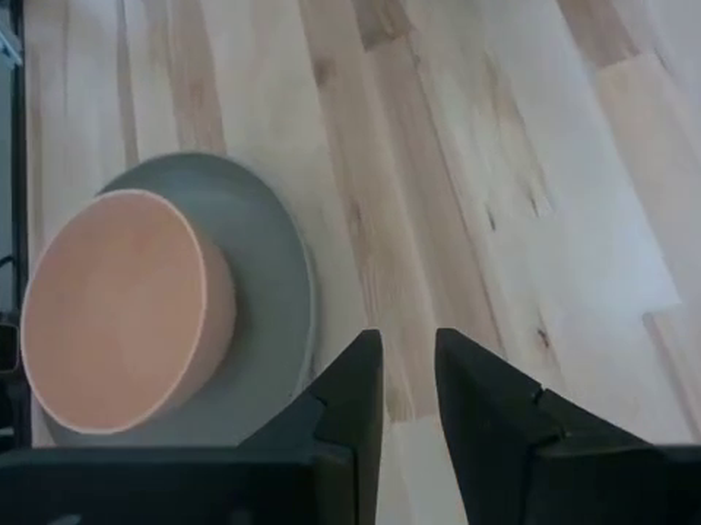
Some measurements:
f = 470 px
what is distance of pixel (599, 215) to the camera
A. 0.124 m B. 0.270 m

B.

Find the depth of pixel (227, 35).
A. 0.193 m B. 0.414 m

B.

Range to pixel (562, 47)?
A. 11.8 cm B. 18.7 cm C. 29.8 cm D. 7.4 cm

C.

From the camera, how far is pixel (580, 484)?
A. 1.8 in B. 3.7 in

A.

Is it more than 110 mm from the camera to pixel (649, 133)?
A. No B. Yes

B.

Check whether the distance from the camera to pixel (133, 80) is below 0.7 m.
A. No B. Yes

B.

